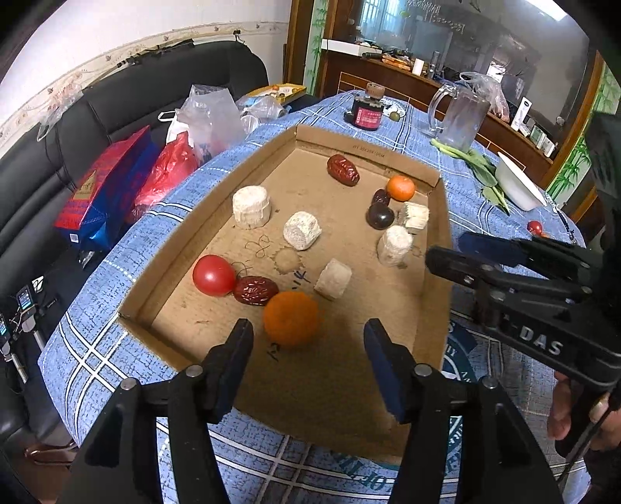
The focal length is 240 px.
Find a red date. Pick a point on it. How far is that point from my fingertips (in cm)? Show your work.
Where the fingertips would meet: at (308, 322), depth ≈ 13.1 cm
Red date: at (255, 290), depth ≈ 15.9 cm
Forward = object depth - fingertip depth = 15.9 - 13.1 = 2.8 cm
Right of the fingertips ≈ -3.6 cm
Down from the fingertips ≈ -1.5 cm
Straight-line distance = √(forward² + right² + down²) = √(2.8² + (-3.6)² + (-1.5)²) = 4.8 cm
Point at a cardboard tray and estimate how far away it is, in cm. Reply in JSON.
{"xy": [221, 189], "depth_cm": 19.6}
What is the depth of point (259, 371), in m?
0.144
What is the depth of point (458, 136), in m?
0.364
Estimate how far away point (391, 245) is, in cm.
18.5
